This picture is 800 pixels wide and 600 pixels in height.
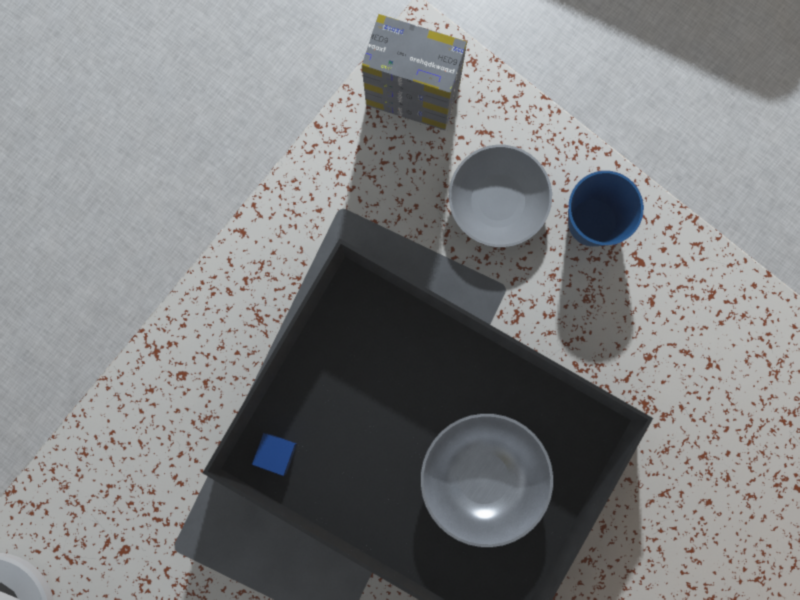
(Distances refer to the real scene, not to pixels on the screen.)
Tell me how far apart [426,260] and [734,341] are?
1.245 feet

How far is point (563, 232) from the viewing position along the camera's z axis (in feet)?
5.55

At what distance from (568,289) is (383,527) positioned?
35.8 cm

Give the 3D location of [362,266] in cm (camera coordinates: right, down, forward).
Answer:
(-4.5, -4.0, 168.6)

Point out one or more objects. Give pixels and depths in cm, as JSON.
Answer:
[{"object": "box", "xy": [412, 71], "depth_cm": 151.9}, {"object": "bowl", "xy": [486, 480], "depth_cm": 165.8}]

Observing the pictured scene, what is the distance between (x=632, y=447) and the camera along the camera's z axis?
1550 millimetres

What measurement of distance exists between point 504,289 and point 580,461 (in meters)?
0.22

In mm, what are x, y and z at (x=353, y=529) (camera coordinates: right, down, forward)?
(-55, 270, 1657)

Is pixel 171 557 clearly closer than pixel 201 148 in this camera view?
Yes

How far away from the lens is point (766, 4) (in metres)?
2.37

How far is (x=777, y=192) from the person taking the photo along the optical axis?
7.692 ft

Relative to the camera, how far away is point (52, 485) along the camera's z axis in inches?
65.59

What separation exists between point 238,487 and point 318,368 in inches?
7.27

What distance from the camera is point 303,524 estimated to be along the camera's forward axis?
157.7 centimetres

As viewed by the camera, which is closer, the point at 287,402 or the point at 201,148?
the point at 287,402

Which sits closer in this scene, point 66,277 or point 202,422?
point 202,422

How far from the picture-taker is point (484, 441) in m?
1.66

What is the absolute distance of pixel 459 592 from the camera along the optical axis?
1650 mm
